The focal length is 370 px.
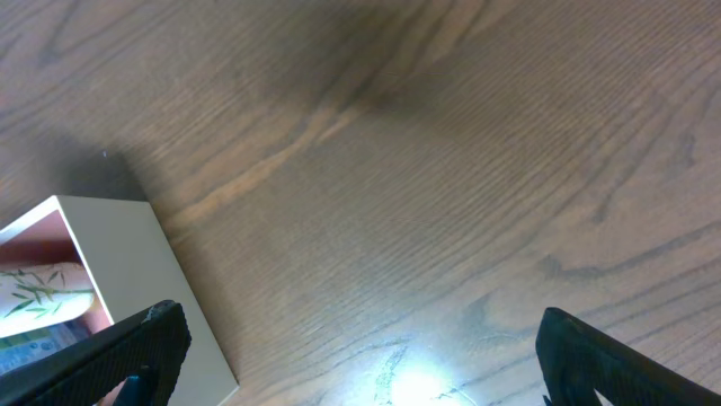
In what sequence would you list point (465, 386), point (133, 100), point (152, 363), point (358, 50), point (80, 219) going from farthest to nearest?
1. point (133, 100)
2. point (358, 50)
3. point (465, 386)
4. point (80, 219)
5. point (152, 363)

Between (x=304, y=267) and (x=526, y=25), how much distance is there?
0.894 feet

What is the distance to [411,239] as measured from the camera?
301mm

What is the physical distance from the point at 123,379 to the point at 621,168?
1.079 feet

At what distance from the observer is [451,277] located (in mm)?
294

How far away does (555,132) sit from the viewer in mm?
287

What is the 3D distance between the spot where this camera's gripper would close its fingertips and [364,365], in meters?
0.230

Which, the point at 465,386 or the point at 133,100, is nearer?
the point at 465,386

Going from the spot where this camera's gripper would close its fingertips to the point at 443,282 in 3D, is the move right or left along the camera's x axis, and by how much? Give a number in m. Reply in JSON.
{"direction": "right", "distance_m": 0.070}

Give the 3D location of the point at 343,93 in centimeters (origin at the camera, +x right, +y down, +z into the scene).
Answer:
(-1.2, -9.4, 31.8)

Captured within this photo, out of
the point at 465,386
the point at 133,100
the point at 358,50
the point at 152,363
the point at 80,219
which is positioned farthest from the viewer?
the point at 133,100

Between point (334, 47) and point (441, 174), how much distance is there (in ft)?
0.478

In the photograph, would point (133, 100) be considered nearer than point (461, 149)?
No

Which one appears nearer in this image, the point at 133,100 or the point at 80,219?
the point at 80,219

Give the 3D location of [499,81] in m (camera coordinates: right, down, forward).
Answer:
(0.116, -0.098, 0.297)

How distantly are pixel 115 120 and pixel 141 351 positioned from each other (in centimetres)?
35.5

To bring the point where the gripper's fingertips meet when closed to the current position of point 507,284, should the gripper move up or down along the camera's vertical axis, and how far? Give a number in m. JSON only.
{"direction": "down", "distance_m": 0.031}

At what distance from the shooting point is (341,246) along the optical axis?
31.0cm

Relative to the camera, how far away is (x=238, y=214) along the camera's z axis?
0.327m

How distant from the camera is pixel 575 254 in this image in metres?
0.280

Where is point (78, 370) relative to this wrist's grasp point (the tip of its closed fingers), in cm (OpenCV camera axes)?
(-4.9, -0.5, -3.1)

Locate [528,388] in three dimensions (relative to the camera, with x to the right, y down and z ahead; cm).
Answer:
(13.2, 14.4, 27.9)

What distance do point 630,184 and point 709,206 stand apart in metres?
0.054

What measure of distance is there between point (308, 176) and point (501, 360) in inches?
8.51

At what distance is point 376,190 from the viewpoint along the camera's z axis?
30.8 centimetres

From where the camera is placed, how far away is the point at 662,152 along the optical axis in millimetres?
274

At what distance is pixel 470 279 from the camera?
0.956 feet
